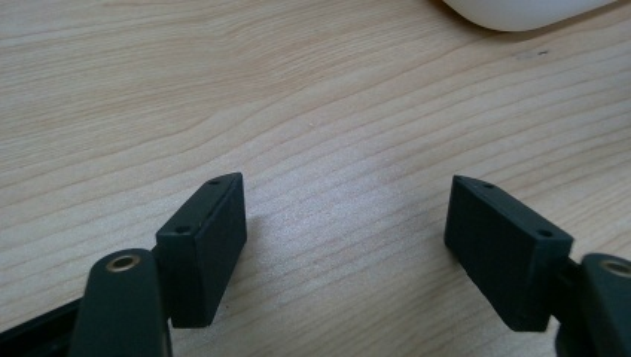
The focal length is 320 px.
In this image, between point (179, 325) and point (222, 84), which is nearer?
point (179, 325)

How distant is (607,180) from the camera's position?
0.12 m

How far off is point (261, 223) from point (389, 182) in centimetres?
4.8

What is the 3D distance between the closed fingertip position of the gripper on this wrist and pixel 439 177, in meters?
0.04

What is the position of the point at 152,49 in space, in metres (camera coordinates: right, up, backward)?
(-0.075, 0.060, -0.149)

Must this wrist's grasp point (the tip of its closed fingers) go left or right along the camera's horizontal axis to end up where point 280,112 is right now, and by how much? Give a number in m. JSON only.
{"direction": "left", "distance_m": 0.024}

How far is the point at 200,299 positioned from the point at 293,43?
12.4cm

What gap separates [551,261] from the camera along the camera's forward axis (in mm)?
62

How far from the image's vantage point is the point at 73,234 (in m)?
0.11

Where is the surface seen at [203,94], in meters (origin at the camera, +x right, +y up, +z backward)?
(-0.048, 0.036, -0.136)

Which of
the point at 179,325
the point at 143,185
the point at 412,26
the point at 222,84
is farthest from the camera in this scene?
the point at 412,26

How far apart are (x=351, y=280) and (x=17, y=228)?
112mm

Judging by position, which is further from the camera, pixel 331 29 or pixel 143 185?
pixel 331 29

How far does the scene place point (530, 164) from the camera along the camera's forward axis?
121 mm

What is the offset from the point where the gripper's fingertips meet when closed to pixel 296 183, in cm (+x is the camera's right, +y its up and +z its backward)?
(-1.6, 0.6, -0.3)

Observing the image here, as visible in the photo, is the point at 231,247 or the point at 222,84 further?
the point at 222,84

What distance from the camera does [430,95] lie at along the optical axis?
13.8 centimetres

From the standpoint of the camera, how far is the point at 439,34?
156mm

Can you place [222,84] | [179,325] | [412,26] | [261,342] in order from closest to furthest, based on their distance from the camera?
[179,325] < [261,342] < [222,84] < [412,26]

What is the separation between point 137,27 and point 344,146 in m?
0.12

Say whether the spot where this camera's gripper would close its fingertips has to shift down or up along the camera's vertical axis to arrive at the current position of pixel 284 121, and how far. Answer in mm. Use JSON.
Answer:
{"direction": "up", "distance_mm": 31}

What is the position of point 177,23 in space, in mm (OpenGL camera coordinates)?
(-68, 77, -158)

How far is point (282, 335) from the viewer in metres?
0.09

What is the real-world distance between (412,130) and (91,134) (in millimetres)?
127

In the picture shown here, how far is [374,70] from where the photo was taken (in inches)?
5.67

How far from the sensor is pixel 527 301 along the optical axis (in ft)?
0.21

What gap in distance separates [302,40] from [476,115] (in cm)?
8.5
